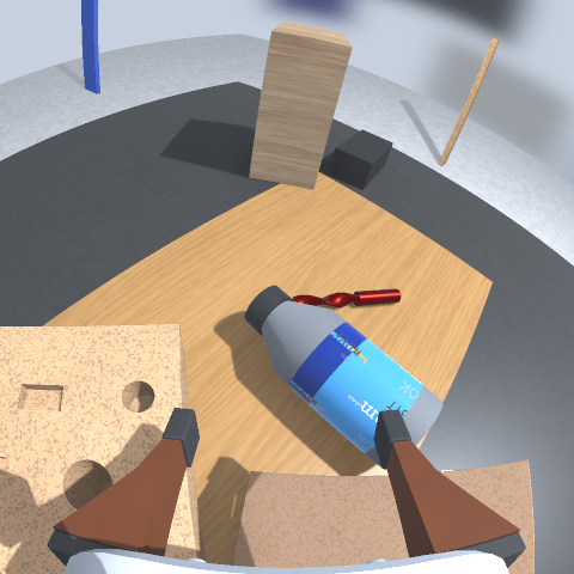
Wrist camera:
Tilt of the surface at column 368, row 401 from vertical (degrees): 56
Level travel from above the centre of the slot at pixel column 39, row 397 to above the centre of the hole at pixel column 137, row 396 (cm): 5
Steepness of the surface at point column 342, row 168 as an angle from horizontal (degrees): 90
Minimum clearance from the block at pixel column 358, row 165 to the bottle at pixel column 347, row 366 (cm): 21
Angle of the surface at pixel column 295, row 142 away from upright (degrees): 0
